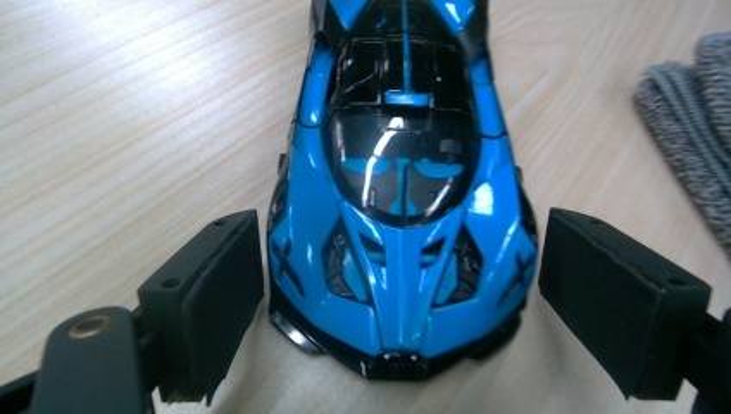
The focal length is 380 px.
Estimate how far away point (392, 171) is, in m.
0.08
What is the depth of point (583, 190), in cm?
13.0
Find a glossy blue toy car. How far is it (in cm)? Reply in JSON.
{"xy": [402, 230], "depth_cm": 8.0}
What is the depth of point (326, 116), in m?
0.09
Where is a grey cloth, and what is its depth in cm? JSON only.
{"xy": [683, 92], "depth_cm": 13.8}
